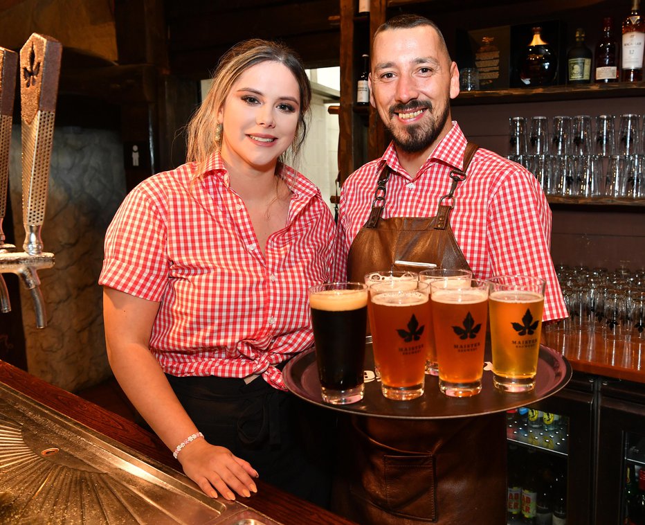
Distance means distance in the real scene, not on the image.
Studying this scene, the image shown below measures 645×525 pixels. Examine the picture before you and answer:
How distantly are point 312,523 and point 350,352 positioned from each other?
1.00ft

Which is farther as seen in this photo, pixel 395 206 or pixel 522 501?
pixel 522 501

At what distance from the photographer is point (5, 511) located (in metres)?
1.06

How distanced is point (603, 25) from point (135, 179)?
3.36 metres

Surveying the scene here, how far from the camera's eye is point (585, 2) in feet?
9.43

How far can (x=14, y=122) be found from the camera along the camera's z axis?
14.8 feet

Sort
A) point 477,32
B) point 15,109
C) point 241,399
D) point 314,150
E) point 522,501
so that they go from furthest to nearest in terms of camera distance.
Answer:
point 314,150
point 15,109
point 477,32
point 522,501
point 241,399

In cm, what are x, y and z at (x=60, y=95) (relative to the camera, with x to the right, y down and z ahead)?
(-197, -125, 462)

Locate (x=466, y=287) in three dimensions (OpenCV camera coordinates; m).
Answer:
(0.26, 0.04, 1.12)

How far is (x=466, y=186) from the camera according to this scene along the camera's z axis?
1723 millimetres

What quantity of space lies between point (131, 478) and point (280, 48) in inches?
46.0

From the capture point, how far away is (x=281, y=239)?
169 centimetres

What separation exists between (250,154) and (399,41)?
57cm

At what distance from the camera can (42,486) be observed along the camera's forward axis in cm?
113

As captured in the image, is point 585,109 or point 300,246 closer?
point 300,246

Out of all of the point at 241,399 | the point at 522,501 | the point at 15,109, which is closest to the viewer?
the point at 241,399

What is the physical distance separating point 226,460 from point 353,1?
277 cm

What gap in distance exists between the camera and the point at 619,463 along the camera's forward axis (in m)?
2.34

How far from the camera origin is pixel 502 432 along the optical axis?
168 cm

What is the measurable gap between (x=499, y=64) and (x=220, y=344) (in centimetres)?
235

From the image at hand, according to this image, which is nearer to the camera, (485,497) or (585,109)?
(485,497)

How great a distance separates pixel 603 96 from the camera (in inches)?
117

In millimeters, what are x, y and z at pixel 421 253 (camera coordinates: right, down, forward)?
(273, -24, 1703)
